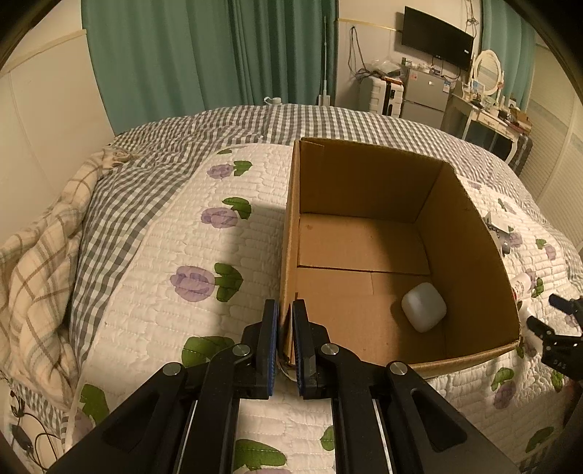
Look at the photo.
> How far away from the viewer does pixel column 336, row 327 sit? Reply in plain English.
Somewhere near 20.8 centimetres.
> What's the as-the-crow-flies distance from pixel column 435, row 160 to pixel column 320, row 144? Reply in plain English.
14.1 centimetres or so.
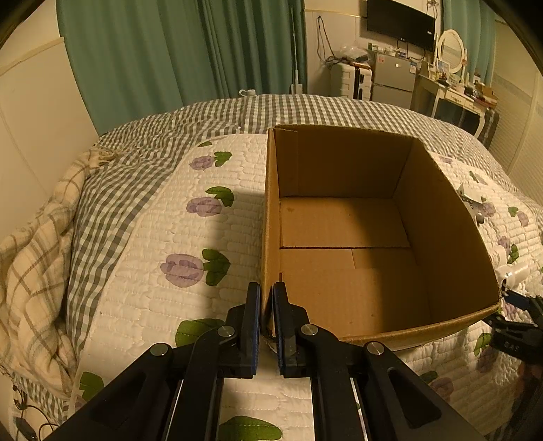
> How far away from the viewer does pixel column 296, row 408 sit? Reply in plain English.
Somewhere near 13.3 centimetres.
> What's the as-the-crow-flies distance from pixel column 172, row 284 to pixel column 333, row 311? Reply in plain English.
16.6 centimetres or so.
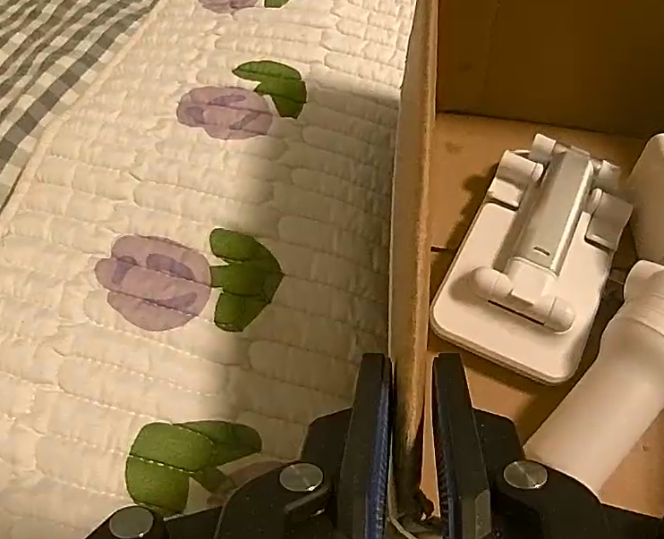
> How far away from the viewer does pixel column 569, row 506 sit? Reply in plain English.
Somewhere near 6.8 centimetres.
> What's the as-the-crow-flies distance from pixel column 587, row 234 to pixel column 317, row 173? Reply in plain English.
12.3 centimetres or so.
